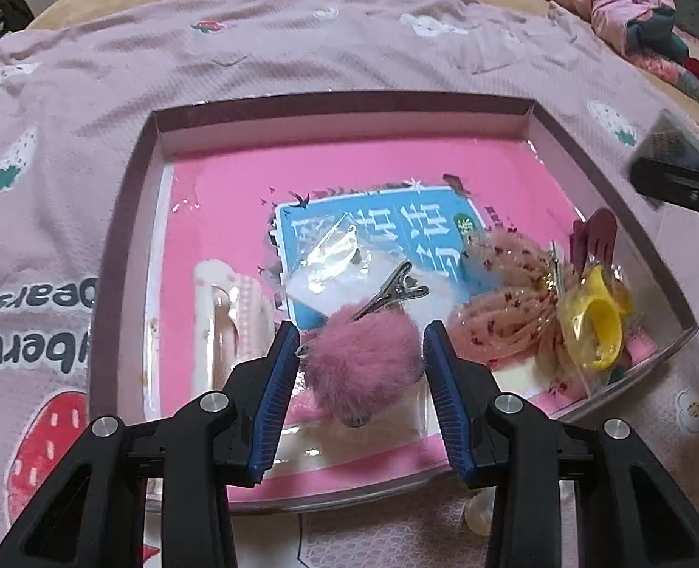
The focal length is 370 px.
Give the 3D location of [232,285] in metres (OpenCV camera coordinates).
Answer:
(-0.049, 0.001, 0.154)

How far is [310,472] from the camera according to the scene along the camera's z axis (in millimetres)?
140

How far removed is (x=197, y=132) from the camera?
22.2 cm

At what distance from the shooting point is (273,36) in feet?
1.05

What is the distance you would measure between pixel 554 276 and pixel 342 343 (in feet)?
0.42

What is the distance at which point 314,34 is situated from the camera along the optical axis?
32.9 cm

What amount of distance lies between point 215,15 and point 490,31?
1.232 ft

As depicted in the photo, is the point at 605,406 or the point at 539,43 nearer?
the point at 605,406

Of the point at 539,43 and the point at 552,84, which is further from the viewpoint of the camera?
the point at 539,43

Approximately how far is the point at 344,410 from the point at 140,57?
388mm

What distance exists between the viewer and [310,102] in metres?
0.23

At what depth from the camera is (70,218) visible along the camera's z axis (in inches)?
7.08

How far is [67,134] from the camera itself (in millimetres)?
220

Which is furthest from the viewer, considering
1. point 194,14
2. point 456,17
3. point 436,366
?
point 456,17

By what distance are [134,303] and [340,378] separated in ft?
0.40

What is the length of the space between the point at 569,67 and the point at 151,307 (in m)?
0.53

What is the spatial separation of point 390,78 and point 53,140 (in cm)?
29.8

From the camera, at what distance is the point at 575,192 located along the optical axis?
0.794 feet

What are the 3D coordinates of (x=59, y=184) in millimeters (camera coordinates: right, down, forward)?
(-198, -60, 191)

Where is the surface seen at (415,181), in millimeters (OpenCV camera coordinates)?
(43, -66, 234)

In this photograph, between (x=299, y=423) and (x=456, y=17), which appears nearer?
(x=299, y=423)

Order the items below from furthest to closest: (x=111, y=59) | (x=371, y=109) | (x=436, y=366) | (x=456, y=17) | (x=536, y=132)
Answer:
(x=456, y=17), (x=111, y=59), (x=536, y=132), (x=371, y=109), (x=436, y=366)

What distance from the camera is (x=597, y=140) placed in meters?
0.28
